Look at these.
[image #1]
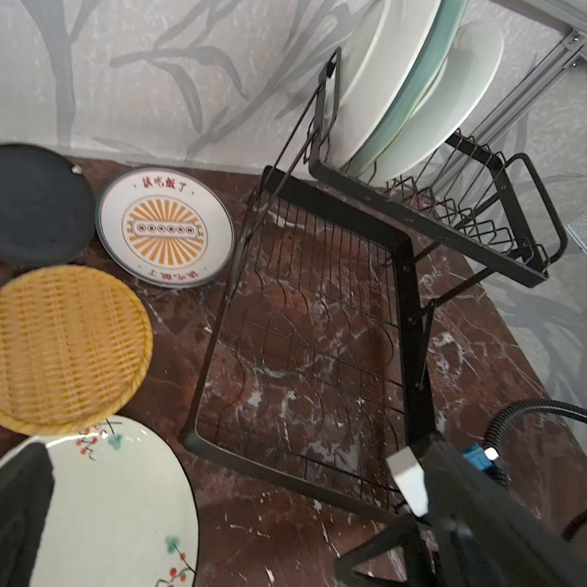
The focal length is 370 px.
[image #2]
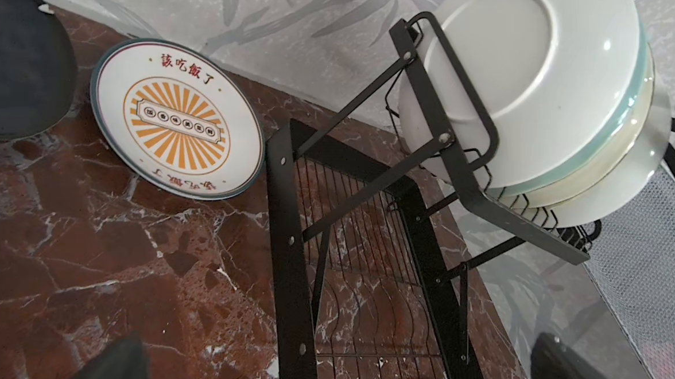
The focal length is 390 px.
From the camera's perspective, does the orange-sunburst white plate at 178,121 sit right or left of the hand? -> Left.
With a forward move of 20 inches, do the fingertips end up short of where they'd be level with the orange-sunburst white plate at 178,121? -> No.
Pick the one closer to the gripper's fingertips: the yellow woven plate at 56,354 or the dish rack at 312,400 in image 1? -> The yellow woven plate.
